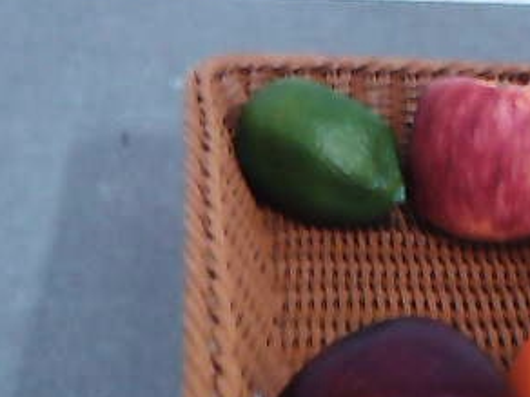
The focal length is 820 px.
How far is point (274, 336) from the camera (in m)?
0.302
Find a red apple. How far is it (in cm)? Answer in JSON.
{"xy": [496, 144], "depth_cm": 33.2}
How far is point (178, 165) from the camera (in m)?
0.441
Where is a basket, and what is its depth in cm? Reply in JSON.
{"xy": [278, 285], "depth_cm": 33.5}
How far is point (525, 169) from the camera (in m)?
0.334
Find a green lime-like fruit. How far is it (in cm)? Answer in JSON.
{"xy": [318, 153], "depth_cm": 34.8}
